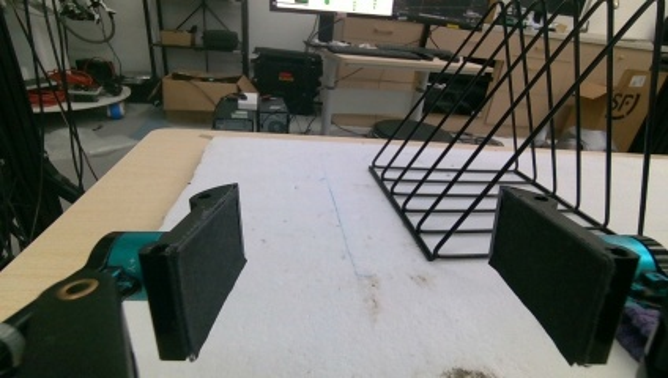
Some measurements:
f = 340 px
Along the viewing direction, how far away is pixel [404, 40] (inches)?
99.4
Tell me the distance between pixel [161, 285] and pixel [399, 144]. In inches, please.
17.7
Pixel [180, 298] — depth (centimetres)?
6.7
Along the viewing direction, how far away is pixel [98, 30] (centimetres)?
267.8
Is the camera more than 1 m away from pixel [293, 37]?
yes
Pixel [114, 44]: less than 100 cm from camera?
no
